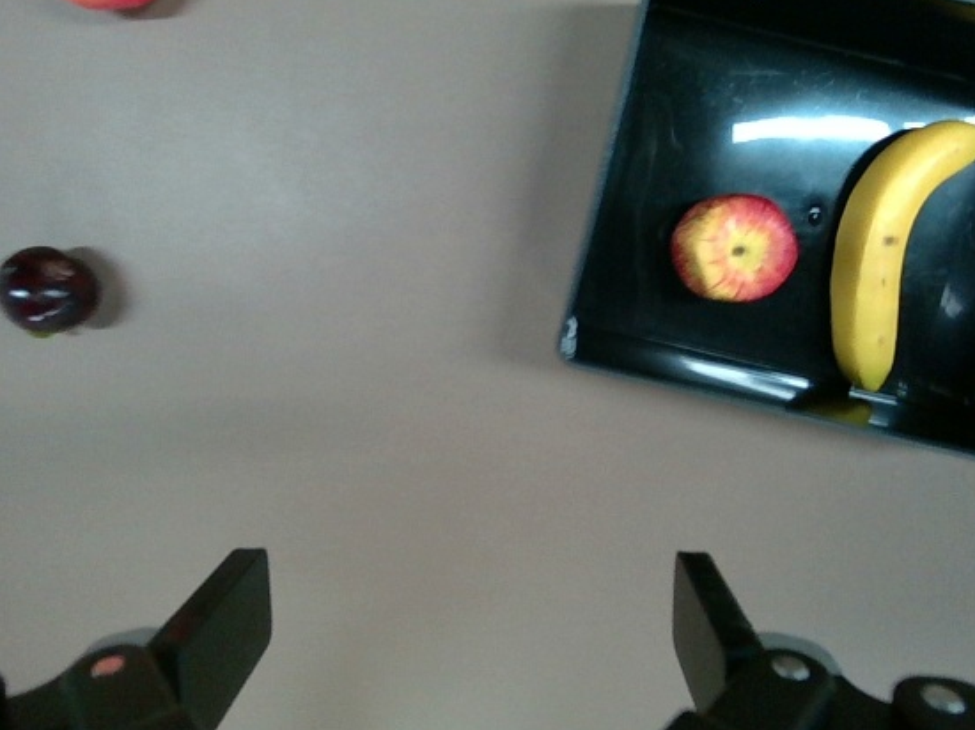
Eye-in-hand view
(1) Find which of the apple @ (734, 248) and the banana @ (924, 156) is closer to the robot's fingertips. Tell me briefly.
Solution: Nearer: the apple
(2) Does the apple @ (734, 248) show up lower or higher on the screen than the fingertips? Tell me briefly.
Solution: In the image, the apple @ (734, 248) appears higher than the fingertips.
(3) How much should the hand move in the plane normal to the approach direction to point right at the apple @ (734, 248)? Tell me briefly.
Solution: Move 5.6 inches to the right and 3.5 inches up.
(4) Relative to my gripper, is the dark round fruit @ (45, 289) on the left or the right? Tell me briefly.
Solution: The answer is left.
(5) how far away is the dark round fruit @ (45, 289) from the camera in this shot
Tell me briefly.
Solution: Its depth is about 18.0 inches.
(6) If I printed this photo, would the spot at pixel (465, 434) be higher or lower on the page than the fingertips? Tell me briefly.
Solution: In the photo, the spot at pixel (465, 434) appears higher than the fingertips.
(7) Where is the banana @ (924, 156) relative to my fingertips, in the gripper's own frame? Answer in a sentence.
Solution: Go 10.6 inches to the right, 5.8 inches up and 11.1 inches forward.
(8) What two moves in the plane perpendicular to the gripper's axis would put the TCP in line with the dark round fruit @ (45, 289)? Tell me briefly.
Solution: It's 12.0 inches to the left and 2.4 inches up.
